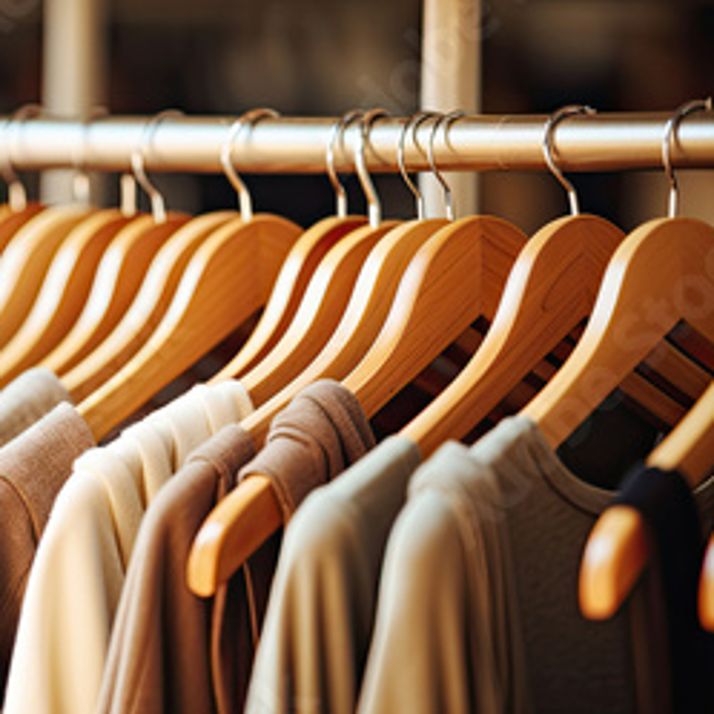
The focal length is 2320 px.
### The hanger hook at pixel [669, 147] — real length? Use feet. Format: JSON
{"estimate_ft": 0.2}

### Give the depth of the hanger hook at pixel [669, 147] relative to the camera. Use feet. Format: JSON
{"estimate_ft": 4.0}

